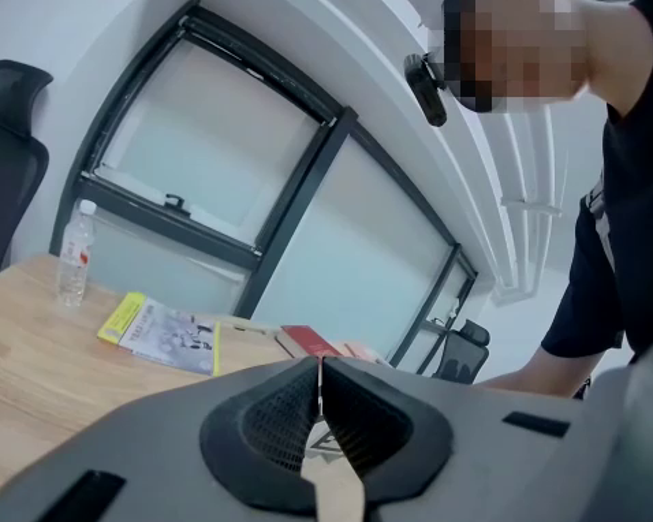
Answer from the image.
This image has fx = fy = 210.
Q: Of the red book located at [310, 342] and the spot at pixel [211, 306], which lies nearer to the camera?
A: The red book located at [310, 342]
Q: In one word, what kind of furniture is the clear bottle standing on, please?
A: Table
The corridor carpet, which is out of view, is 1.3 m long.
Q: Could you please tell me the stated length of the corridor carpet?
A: 1.3 m
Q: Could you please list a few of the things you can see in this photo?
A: Bottle, books, chairs, windows, a person
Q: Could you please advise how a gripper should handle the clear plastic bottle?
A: Grip gently, keep it upright
